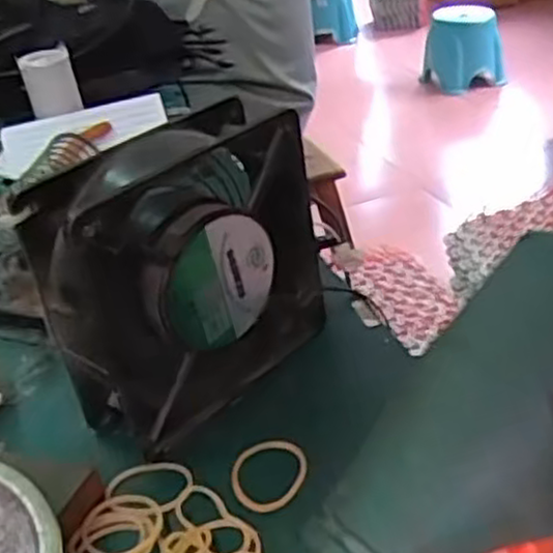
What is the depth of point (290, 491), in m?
0.315
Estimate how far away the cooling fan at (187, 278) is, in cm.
34.0
